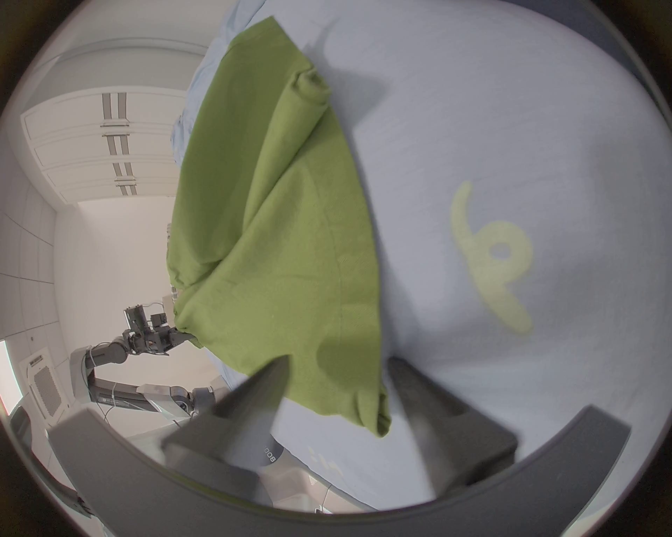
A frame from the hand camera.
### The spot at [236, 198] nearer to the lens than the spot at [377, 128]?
No.

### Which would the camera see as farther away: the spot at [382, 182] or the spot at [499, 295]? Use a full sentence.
Out of the spot at [382, 182] and the spot at [499, 295], the one further from the camera is the spot at [382, 182].

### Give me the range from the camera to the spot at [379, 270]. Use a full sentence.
From the lens, the spot at [379, 270] is about 75 millimeters away.

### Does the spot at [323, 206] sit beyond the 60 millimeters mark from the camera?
Yes.

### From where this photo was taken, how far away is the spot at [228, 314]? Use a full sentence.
The distance between the lens and the spot at [228, 314] is 183 millimeters.

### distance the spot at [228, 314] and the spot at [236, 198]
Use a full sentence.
The straight-line distance between the spot at [228, 314] and the spot at [236, 198] is 129 millimeters.

